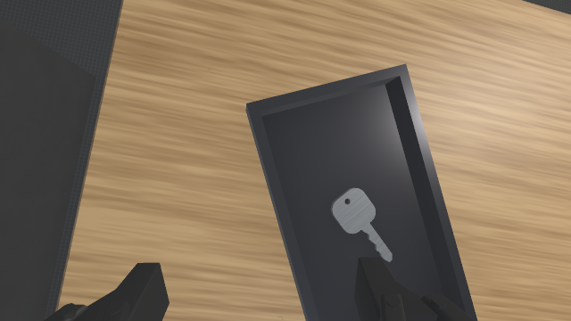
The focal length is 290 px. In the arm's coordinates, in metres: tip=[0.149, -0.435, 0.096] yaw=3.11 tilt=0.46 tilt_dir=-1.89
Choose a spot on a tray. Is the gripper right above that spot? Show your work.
Tray: at (372, 160)
Spot straight below the gripper: (254, 241)
Gap right in the image ≈ 0.081 m
Gap up in the image ≈ 0.052 m
Image right, in the arm's axes = (cos(yaw), sin(yaw)) = (cos(3.11), sin(3.11)) = (-1.000, 0.032)
Image up, in the arm's axes = (-sin(yaw), cos(yaw)) = (-0.032, -1.000)
Move = gap right · image right + gap up · image up = 0.081 · (-1.000, 0.032) + 0.052 · (-0.032, -1.000) = (-0.083, -0.049) m
Goal = tip + move = (0.149, -0.435) + (-0.083, -0.049) = (0.066, -0.484) m
Length of the move = √((-0.083)² + (-0.049)²) = 0.096 m
Lined up (within 0.02 m)? 0.096 ≥ 0.02, so no
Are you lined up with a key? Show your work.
Key: at (359, 218)
Spot straight below the gripper: (254, 241)
Gap right in the image ≈ 0.069 m
Gap up in the image ≈ 0.013 m
Image right, in the arm's axes = (cos(yaw), sin(yaw)) = (cos(3.11), sin(3.11)) = (-1.000, 0.032)
Image up, in the arm's axes = (-sin(yaw), cos(yaw)) = (-0.032, -1.000)
Move = gap right · image right + gap up · image up = 0.069 · (-1.000, 0.032) + 0.013 · (-0.032, -1.000) = (-0.069, -0.011) m
Goal = tip + move = (0.149, -0.435) + (-0.069, -0.011) = (0.080, -0.446) m
Length of the move = √((-0.069)² + (-0.011)²) = 0.070 m
Lined up (within 0.02 m)? 0.070 ≥ 0.02, so no
